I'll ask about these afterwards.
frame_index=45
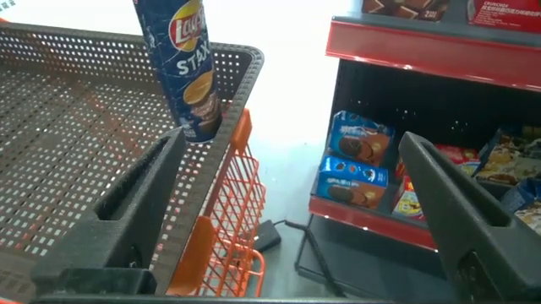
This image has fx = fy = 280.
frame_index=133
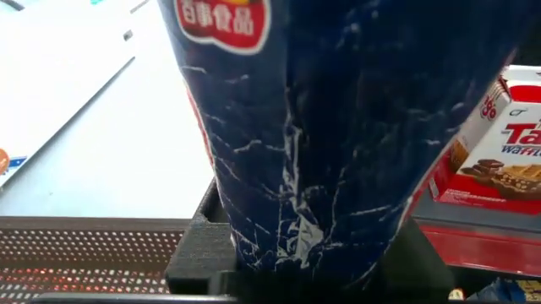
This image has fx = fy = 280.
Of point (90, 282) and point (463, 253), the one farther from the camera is point (90, 282).
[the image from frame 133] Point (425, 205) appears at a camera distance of 290 millimetres.
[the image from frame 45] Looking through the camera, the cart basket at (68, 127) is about 393 millimetres away.
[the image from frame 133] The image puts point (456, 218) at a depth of 278 millimetres.
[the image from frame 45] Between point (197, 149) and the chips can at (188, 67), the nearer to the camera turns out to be the chips can at (188, 67).
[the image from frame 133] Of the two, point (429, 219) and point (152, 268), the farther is point (152, 268).
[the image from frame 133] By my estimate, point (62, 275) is 371 millimetres from the camera.
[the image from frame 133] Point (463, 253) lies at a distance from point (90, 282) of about 450 millimetres.
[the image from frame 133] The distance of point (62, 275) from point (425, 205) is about 467 millimetres.
